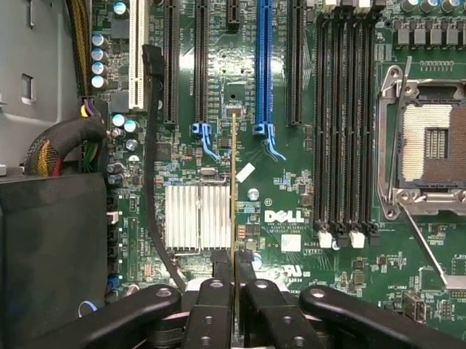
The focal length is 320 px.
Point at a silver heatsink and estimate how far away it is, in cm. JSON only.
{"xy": [198, 224], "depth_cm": 20.8}
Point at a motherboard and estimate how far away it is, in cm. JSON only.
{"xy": [314, 150], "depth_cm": 21.5}
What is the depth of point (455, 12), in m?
0.210
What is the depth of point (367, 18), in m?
0.204
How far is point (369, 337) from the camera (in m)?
0.085
